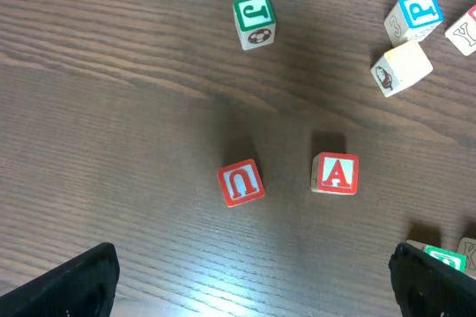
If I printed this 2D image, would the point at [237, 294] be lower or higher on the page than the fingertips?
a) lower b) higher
a

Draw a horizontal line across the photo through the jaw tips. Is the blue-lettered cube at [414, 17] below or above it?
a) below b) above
b

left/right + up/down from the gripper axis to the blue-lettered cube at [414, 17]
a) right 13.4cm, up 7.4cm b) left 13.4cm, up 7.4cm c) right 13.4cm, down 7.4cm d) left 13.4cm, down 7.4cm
a

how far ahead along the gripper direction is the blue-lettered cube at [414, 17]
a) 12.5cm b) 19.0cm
b

